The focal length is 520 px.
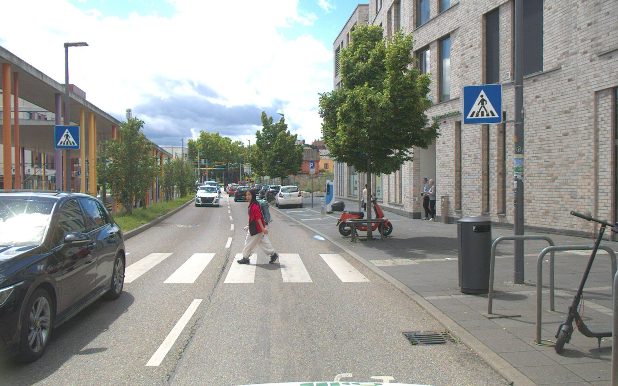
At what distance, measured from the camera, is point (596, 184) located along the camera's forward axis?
1340 centimetres

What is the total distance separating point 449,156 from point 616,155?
788 centimetres

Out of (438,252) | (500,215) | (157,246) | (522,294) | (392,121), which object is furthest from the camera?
(500,215)

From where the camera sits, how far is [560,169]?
14739 mm

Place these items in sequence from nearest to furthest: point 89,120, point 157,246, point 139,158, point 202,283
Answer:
point 202,283
point 157,246
point 139,158
point 89,120

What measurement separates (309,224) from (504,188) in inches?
320

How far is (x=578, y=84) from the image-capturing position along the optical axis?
46.0ft

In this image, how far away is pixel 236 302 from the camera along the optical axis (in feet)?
23.3

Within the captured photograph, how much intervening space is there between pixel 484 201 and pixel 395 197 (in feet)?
30.2

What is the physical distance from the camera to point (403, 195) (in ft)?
85.6

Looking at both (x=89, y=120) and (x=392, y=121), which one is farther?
(x=89, y=120)

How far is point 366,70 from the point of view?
14.9 meters

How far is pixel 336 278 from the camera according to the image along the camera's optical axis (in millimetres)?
9018

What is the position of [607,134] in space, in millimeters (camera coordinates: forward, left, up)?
(13049, -7360, 1332)

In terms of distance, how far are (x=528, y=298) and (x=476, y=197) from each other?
39.3 feet

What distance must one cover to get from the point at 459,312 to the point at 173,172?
34.5 m

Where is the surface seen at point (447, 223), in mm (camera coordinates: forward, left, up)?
(20143, -5174, -1239)

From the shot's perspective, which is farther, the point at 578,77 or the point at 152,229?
the point at 152,229

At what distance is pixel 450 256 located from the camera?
11.4 m

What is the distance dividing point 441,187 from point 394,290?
13.6 metres

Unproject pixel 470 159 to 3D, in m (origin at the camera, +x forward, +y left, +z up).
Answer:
(19.02, -5.71, 1.07)

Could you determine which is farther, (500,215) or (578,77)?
(500,215)

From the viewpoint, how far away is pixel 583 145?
546 inches
